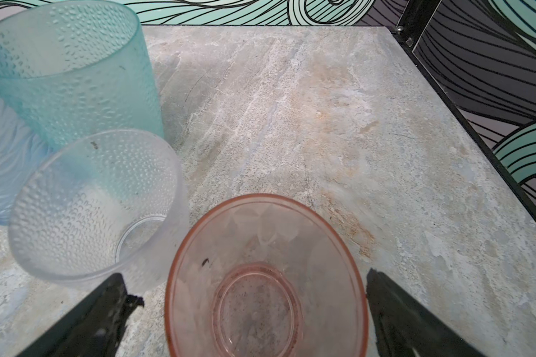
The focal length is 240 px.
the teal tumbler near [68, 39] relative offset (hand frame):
11.8 cm to the left, 7.7 cm up and 11.3 cm forward
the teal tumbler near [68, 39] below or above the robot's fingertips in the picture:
above
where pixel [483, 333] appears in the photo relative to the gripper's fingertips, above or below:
below
